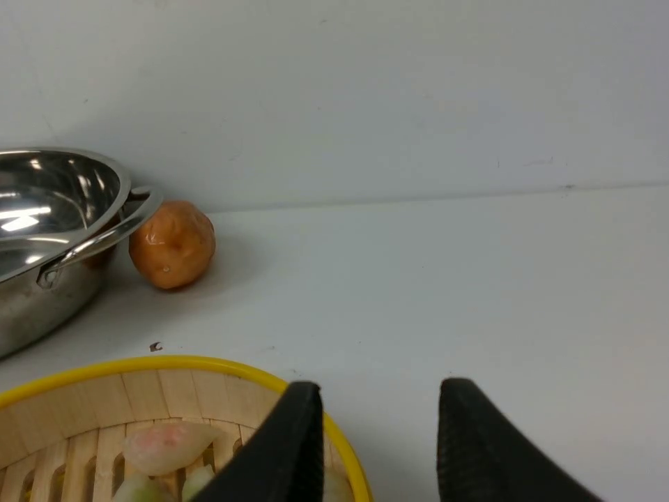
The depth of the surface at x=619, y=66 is 20.4 in.
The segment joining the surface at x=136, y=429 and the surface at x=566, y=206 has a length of 15.4 in.
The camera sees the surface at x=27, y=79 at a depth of 21.5 in.
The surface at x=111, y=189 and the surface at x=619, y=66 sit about 16.6 in from each other.
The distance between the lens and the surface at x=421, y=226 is 21.1 in.
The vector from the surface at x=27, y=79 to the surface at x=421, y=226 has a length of 13.9 in.
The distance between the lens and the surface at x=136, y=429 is 13.3 in.
